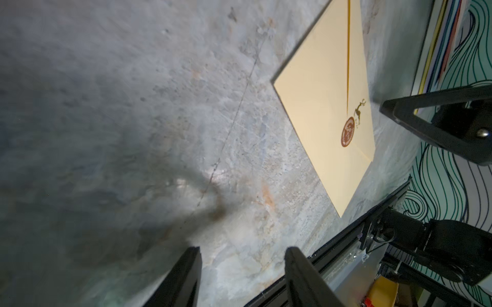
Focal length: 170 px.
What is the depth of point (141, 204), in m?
0.077
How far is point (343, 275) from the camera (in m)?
0.322
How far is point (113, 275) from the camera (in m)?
0.077
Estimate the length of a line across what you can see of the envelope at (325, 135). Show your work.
True size ≈ 18.1 cm
Endpoints: (314, 25), (333, 204)
Apparent size = sqrt((333 - 314)^2 + (204 - 25)^2) = 180 px
